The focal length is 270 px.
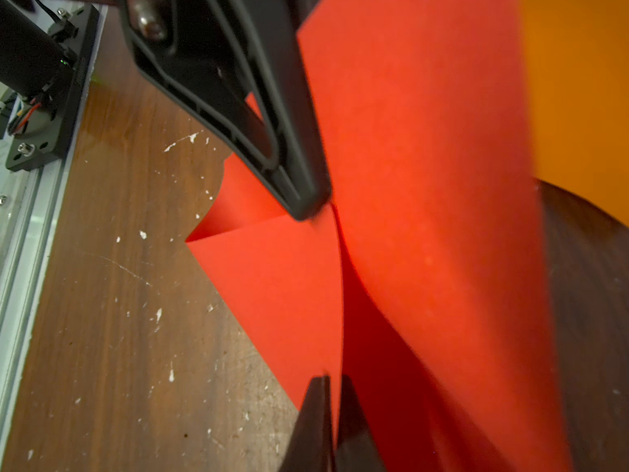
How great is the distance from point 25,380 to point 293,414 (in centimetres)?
20.4

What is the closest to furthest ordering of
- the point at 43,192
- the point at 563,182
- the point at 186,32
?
the point at 186,32 < the point at 563,182 < the point at 43,192

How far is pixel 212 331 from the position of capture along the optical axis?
0.525 ft

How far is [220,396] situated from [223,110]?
13.3cm

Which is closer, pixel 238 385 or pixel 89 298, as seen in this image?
pixel 238 385

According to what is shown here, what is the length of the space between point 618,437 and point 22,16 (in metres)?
0.501

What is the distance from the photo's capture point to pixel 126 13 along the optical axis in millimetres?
89

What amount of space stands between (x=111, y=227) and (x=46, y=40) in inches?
8.82

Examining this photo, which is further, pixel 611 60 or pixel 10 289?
pixel 10 289

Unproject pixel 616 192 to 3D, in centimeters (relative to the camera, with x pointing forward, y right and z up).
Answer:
(11.8, 13.2, 1.8)

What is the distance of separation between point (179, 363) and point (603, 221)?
222 millimetres

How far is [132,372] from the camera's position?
16.9 cm

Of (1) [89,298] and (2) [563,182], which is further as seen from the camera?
(1) [89,298]

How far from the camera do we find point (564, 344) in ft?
0.360

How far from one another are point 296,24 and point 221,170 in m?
0.149

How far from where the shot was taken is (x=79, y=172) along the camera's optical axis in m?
0.253

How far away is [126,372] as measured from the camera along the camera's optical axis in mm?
170

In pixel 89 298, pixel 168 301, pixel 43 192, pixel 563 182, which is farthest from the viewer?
pixel 43 192

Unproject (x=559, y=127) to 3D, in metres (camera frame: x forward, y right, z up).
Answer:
(0.133, 0.120, 0.050)

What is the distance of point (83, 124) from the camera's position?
0.904ft

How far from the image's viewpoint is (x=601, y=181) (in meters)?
0.121

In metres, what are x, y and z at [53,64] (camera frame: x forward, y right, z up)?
(0.289, -0.272, 0.166)

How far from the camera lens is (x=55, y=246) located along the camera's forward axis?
0.755 feet
